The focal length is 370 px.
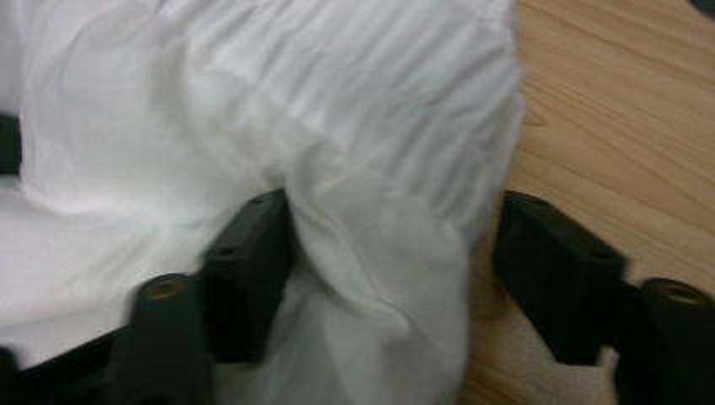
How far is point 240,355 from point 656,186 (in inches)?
5.01

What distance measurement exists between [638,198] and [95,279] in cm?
15.8

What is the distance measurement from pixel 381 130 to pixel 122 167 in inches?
3.04

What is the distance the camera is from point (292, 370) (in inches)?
3.19

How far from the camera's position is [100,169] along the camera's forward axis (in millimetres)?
109

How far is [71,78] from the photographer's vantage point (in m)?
0.12

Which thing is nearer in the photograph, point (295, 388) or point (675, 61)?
point (295, 388)

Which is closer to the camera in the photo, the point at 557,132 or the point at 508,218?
the point at 508,218

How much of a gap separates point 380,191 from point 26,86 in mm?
135

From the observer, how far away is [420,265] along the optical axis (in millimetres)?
89

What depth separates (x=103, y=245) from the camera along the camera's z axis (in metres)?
0.10

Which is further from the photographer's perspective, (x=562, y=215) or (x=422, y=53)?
(x=422, y=53)

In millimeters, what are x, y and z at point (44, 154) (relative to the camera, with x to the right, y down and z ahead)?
(-96, -15, 112)

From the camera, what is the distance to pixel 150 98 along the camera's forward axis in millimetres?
115

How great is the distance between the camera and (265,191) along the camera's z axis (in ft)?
0.34

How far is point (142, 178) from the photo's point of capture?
0.11 meters

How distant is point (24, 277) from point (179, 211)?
0.04 meters

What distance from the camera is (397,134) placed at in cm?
10.3

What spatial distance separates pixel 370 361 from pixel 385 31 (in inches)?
4.12

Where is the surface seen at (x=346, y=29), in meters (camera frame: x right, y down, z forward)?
(-0.004, -0.060, 0.128)

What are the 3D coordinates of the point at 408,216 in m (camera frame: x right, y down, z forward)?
(0.013, 0.004, 0.093)
